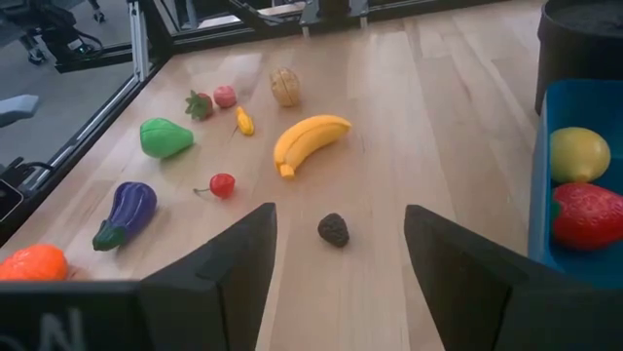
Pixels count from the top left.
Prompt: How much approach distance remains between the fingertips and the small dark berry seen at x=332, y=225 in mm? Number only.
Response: 131

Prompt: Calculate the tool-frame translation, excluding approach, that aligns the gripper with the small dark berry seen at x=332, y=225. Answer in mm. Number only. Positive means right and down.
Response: 7, 74

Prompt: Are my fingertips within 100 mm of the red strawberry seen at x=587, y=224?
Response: No

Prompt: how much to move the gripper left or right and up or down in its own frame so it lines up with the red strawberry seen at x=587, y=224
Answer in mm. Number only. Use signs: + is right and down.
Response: 166, 45

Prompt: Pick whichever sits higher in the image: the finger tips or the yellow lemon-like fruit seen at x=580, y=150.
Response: The yellow lemon-like fruit seen at x=580, y=150

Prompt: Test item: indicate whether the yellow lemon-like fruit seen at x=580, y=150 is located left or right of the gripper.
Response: right

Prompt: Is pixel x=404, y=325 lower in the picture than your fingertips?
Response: Yes

